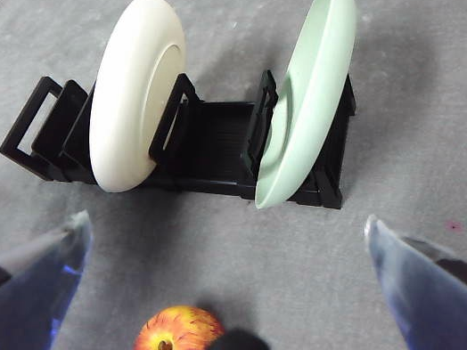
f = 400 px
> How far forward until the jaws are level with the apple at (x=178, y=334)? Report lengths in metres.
Around 0.116m
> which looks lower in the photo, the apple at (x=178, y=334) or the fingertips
The apple at (x=178, y=334)
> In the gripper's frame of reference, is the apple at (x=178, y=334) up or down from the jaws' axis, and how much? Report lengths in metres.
0.166m down
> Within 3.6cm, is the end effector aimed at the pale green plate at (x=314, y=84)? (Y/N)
N
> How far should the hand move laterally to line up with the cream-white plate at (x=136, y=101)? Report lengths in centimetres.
7.7cm to the left
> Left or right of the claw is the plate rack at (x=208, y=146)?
Left
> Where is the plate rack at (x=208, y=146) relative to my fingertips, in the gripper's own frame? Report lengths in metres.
0.027m to the left; 0.094m down; 0.323m forward
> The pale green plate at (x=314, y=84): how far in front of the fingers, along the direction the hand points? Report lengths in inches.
Around 5.1in
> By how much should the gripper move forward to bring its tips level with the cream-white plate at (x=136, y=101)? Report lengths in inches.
Around 8.1in
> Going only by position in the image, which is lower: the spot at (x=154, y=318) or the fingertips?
The spot at (x=154, y=318)
